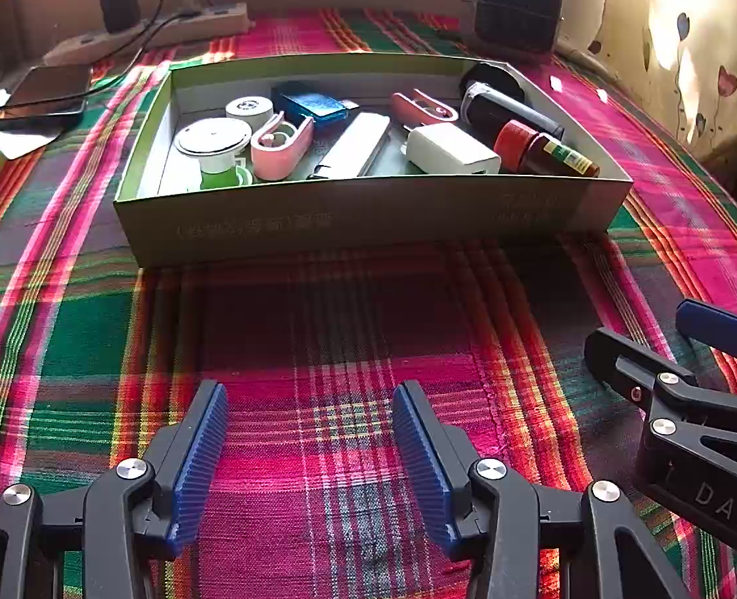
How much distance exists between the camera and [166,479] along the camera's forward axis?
0.07m

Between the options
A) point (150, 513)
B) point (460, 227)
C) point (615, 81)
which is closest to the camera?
point (150, 513)

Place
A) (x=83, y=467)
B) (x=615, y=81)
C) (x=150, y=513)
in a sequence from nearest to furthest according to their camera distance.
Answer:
(x=150, y=513) → (x=83, y=467) → (x=615, y=81)

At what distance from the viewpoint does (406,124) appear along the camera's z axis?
0.768 feet

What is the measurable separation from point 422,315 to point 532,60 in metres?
0.39

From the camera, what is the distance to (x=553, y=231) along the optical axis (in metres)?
0.19

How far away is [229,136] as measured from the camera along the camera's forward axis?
0.515 feet

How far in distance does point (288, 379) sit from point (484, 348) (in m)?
0.07

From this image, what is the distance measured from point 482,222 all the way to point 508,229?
0.055 feet

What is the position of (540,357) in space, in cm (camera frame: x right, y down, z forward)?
(6.7, 2.2, 14.6)

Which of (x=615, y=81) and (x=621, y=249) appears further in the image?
(x=615, y=81)

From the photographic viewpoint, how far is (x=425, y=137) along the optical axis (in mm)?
193

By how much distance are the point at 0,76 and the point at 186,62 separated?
1.192 ft

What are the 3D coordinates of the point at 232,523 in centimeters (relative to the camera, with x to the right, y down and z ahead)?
(-3.7, 6.5, 9.9)

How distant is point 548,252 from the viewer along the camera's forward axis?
0.18m

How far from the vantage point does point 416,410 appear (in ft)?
0.33

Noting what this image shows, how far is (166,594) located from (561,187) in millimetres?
213

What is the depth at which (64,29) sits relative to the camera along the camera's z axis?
14.73 inches

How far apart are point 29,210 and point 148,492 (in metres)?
0.20

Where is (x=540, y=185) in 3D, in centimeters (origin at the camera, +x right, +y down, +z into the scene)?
(7.6, -4.8, 16.1)

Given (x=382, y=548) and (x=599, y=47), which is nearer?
(x=382, y=548)

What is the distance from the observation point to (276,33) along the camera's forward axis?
0.37 metres
